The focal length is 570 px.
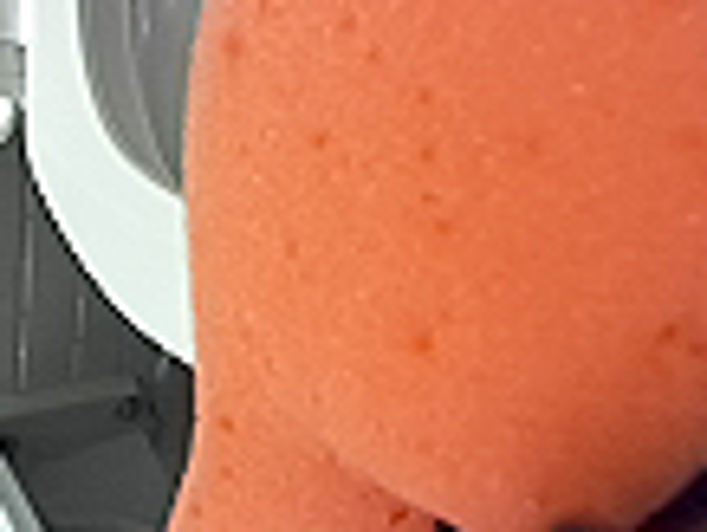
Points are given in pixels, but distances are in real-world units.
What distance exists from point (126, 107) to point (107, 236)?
93 mm

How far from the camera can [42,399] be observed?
94.8 cm

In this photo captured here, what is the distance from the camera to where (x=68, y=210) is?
15.55 inches

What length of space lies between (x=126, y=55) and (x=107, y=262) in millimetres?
145

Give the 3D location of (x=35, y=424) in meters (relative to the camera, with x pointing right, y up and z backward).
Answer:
(-0.507, -0.255, -0.945)

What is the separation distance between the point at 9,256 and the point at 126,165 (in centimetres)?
54.9

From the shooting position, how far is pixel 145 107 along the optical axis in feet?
1.327

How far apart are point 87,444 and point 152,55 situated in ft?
2.827

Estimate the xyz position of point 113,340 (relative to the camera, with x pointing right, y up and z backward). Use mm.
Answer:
(-403, -126, -989)

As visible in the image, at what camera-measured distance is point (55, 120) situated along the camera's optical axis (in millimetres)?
392

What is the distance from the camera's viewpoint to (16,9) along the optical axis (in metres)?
0.385

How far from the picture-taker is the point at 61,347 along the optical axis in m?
0.927

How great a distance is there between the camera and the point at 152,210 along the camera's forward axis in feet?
1.110

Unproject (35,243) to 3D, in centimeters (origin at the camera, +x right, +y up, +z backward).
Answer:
(-43.6, 3.2, -81.1)

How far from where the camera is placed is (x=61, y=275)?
0.862 meters

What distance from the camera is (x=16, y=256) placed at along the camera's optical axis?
803 mm

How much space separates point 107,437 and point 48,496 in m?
0.134
